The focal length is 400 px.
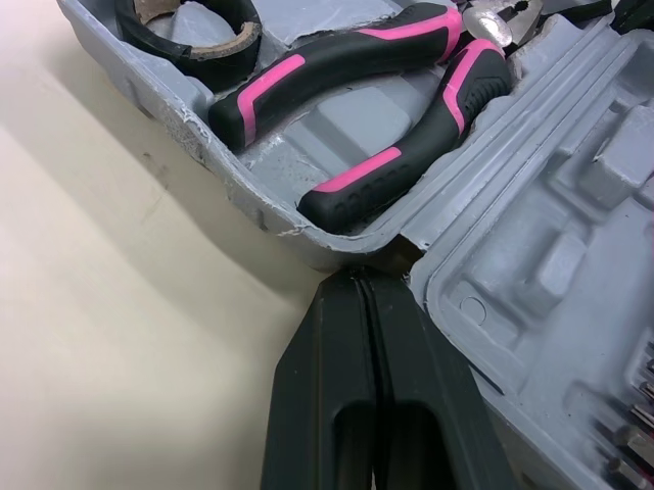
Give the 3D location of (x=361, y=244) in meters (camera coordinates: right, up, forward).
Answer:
(0.008, 0.000, 0.090)

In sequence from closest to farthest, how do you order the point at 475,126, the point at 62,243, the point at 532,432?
the point at 532,432
the point at 62,243
the point at 475,126

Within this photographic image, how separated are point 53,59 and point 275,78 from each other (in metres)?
0.07

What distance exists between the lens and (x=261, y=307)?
100mm

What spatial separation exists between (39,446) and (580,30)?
0.742 feet

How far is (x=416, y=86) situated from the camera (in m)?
0.14

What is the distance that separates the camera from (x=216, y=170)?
99 millimetres

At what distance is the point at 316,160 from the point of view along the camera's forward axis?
11.2 cm

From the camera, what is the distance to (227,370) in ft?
0.30

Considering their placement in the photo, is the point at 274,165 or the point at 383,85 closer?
the point at 274,165

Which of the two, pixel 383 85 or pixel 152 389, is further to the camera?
pixel 383 85

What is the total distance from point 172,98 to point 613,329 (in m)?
0.13

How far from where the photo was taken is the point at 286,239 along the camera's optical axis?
95mm

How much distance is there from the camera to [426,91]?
0.439ft

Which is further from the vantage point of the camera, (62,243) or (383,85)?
(383,85)

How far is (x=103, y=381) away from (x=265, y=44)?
0.10 meters

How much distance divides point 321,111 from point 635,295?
103 mm

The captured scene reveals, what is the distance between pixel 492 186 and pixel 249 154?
0.07 metres

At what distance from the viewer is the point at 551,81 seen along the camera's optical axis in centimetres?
14.1

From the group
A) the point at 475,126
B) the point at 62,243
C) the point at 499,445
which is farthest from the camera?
the point at 475,126

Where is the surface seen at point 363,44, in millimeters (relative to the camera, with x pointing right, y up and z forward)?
(12, 62, 125)

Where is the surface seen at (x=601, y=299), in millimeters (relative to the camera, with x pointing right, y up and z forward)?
(74, -15, 108)

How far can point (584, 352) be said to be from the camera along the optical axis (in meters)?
0.10
